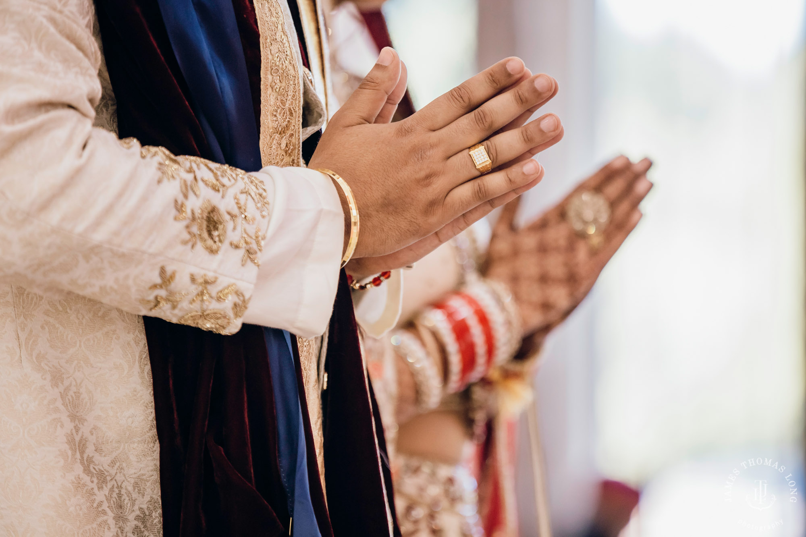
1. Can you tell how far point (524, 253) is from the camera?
About 41.2 cm.
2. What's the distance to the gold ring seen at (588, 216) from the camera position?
About 39.3 cm.
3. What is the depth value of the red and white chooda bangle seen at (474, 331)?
About 36.5 cm.
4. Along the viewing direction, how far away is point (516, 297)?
About 40.1 cm.
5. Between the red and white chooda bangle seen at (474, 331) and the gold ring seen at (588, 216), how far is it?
About 10.1 cm.
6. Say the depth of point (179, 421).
About 20.0 cm.
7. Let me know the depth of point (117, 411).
About 19.8 cm.
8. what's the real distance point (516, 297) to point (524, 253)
About 3.0 cm.
